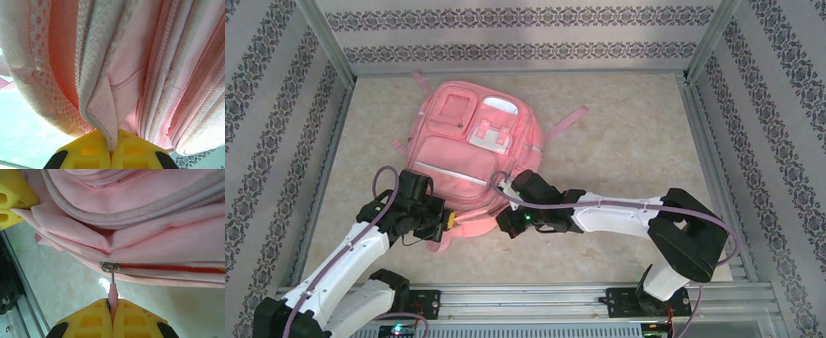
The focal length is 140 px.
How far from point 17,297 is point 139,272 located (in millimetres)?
246

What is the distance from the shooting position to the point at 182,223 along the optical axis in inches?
2.90

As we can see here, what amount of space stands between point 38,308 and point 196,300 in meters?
0.224

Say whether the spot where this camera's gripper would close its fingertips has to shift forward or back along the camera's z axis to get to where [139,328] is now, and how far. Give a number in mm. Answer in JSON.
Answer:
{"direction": "back", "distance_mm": 34}

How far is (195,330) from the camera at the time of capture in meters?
0.123

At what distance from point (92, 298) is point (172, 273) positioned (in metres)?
0.116

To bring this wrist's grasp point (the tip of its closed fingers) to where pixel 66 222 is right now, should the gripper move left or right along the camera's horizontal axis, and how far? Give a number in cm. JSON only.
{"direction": "left", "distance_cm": 3.2}

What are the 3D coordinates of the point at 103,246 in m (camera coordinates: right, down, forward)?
(-0.006, -0.005, 0.089)

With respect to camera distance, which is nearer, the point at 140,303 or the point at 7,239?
the point at 140,303

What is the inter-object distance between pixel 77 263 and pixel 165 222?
0.149m

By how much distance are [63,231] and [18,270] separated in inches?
9.13

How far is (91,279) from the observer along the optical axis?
18.3cm

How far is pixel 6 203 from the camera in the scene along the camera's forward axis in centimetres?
10.7

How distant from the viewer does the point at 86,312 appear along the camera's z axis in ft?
0.241

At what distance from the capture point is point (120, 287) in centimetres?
16.3

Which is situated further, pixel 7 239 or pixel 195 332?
pixel 7 239

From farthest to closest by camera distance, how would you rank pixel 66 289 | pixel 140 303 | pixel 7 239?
pixel 7 239, pixel 66 289, pixel 140 303

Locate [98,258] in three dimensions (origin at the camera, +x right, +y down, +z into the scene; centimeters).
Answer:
(-1.0, 0.3, 9.5)

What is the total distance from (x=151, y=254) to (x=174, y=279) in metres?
0.035

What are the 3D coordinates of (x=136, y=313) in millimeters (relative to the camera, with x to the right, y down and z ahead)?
(13, 31, 71)

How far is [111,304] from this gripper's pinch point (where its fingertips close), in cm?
1.3

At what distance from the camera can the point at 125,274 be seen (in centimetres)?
11.2

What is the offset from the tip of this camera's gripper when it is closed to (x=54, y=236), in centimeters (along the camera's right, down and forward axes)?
(-4.3, -4.9, 0.7)

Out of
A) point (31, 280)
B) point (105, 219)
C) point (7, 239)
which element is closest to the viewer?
point (105, 219)

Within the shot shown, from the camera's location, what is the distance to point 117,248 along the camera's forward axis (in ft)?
0.290

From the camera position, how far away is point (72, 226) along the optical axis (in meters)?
0.091
